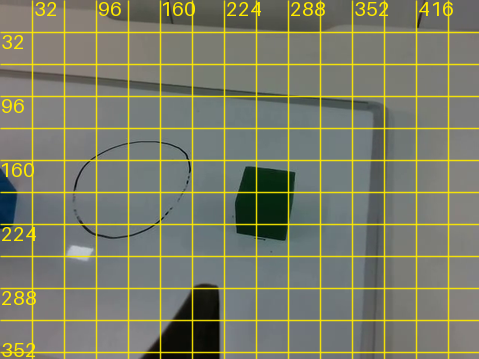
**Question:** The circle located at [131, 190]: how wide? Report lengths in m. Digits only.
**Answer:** 0.126

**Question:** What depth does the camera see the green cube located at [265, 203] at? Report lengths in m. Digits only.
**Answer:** 0.408

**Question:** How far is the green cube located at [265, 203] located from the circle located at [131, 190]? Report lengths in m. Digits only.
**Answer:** 0.167

